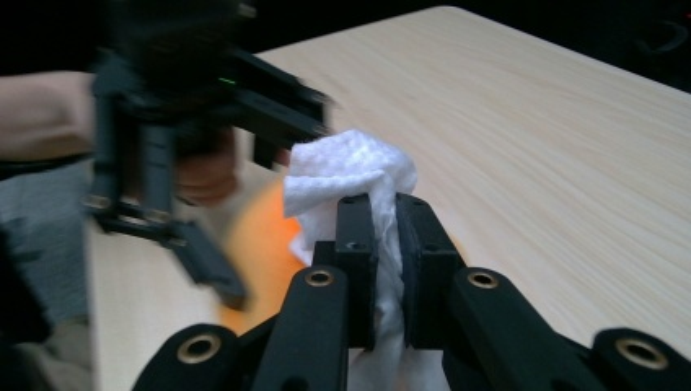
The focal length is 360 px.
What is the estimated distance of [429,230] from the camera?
0.082 m

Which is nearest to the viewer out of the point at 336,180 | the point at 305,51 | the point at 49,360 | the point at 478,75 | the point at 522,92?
the point at 336,180

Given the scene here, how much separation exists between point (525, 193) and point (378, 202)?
241mm

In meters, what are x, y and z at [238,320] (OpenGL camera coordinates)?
(-0.041, -0.048, -0.135)

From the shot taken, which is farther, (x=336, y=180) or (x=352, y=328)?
(x=336, y=180)

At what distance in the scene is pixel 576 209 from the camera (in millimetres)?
279

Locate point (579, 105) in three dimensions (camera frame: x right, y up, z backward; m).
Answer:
(0.256, 0.099, -0.385)

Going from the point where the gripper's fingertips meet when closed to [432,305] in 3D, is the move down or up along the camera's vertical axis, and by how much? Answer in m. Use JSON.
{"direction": "down", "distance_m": 0.017}

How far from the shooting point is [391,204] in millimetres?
99

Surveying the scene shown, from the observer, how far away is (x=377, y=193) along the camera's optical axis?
98mm

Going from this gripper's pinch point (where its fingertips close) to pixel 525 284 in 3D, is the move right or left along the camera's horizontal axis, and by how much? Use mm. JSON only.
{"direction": "right", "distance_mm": 111}

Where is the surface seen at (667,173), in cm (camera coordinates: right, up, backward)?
(27.7, 1.9, -30.3)

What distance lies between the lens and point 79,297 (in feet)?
3.299

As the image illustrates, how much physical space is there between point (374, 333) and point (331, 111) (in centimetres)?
34.2

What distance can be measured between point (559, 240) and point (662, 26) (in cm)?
164.9

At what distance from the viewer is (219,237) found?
0.276 metres

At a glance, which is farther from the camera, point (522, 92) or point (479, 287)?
point (522, 92)

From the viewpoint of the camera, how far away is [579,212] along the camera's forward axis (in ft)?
0.904

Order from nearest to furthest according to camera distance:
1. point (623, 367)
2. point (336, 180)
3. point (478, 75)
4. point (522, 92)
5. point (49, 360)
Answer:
point (623, 367) < point (336, 180) < point (49, 360) < point (522, 92) < point (478, 75)

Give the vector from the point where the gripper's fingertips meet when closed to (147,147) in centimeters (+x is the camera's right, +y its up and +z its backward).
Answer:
(-9.3, 2.7, -3.7)

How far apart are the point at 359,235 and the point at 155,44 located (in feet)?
0.419

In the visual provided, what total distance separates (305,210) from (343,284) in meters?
0.038

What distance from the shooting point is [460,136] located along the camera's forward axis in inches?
13.90

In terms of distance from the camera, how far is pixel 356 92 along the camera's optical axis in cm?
42.5

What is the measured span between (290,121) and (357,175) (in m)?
0.088

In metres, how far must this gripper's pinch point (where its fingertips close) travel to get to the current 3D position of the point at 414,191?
0.196

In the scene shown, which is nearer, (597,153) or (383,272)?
(383,272)
